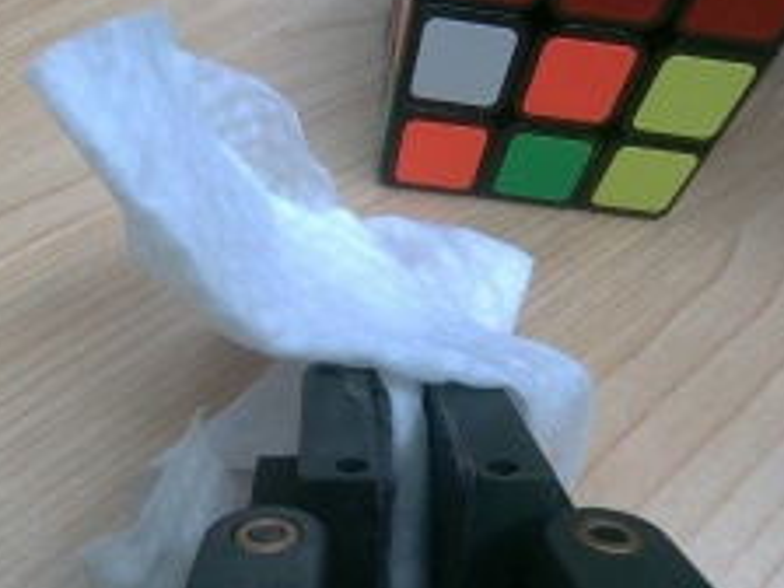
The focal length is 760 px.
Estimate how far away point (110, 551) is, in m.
0.097
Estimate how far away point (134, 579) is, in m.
0.092
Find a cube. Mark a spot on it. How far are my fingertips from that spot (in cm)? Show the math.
Where the fingertips would meet: pixel (386, 443), depth ≈ 11.4 cm
Cube: pixel (596, 78), depth ≈ 11.9 cm
Ahead = object depth − fingertip depth = 11.9 − 11.4 = 0.5 cm
Right of the fingertips ≈ 3.4 cm
Down from the fingertips ≈ -5.7 cm
Straight-line distance = √(ahead² + right² + down²) = √(0.5² + 3.4² + (-5.7)²) = 6.7 cm
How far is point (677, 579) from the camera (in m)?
0.062
